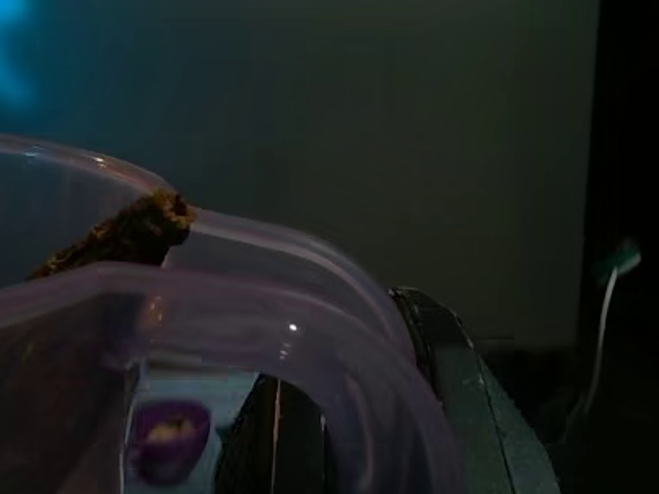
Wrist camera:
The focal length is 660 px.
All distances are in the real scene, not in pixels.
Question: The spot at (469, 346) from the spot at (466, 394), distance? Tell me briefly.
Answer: ~0.8 centimetres

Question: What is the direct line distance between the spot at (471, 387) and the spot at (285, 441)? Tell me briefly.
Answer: They're about 2.2 centimetres apart.

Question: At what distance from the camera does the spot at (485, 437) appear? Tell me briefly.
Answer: Approximately 7.2 centimetres.

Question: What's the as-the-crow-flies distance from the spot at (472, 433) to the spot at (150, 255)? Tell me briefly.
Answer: About 4.3 centimetres apart.

